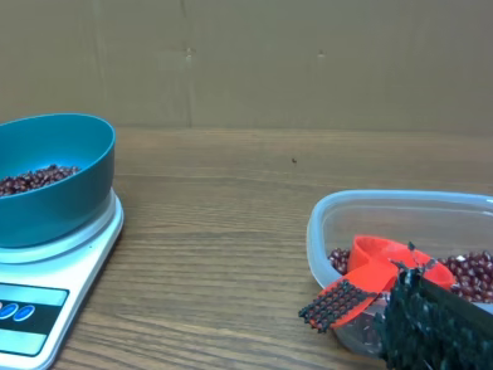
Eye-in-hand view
**Question:** Say whether the white scale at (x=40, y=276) is left of the gripper.
**Answer:** yep

**Question:** Left of the end effector or right of it, where's the bowl at (x=22, y=219)? Answer in a sentence.
**Answer:** The lateral correction needed for the bowl at (x=22, y=219) is to the left.

**Question:** Estimate how much forward motion is left before the fingertips draw level with the bowl at (x=22, y=219). Answer in a sentence.
**Answer:** Looking down the gripper's axis, the fingertips are behind the bowl at (x=22, y=219) by 19.0 centimetres.

**Question:** How far must I push the gripper forward so the fingertips line up with the white scale? Answer in a sentence.
**Answer:** The along-axis distance from the fingertips to the white scale works out to 18.9 centimetres.

